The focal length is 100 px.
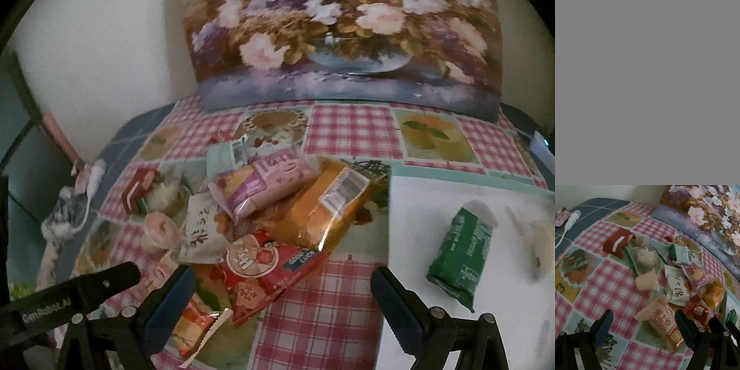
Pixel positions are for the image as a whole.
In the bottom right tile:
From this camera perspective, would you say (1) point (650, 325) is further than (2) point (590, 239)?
No

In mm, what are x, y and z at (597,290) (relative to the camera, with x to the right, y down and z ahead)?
(-94, 22, 159)

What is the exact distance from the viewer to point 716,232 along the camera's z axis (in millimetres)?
271

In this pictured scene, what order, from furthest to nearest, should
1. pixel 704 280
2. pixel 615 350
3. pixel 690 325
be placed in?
pixel 704 280 → pixel 615 350 → pixel 690 325

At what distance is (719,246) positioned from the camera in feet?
0.983

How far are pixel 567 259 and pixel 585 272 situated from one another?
0.070 m

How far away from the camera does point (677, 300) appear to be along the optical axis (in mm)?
173

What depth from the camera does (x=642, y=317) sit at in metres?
0.140

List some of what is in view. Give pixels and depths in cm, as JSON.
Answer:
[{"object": "peach roll packet", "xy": [664, 324], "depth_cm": 12.7}]

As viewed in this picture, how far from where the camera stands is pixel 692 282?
0.188 meters

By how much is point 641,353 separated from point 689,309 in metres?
0.124

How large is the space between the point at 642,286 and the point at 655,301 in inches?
1.34

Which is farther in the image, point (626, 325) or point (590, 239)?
point (590, 239)

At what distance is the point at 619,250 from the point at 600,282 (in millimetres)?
79

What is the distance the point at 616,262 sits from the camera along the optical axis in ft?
0.643

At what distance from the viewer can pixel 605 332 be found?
77 millimetres

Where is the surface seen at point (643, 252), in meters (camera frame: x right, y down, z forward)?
(-0.009, -0.053, 0.197)

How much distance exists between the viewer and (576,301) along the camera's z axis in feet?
0.450
